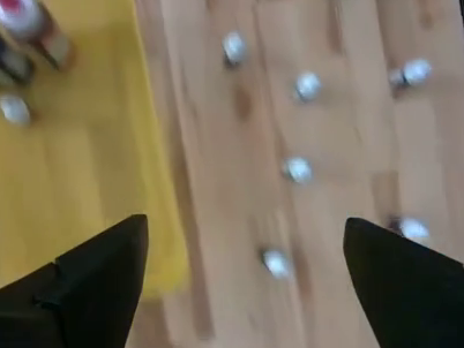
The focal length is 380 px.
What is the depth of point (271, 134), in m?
0.373
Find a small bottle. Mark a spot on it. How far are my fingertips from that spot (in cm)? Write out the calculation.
Where the fingertips would meet: pixel (254, 237), depth: about 11.0 cm
Small bottle: pixel (25, 19), depth: about 26.0 cm
Forward = object depth - fingertip depth = 26.0 - 11.0 = 15.0 cm
Right of the fingertips: about -14.6 cm
Down from the fingertips: about -12.7 cm
Straight-line distance = sqrt(forward^2 + right^2 + down^2) = sqrt(15.0^2 + (-14.6)^2 + (-12.7)^2) = 24.5 cm
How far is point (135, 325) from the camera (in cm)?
35.5
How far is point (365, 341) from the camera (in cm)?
37.9
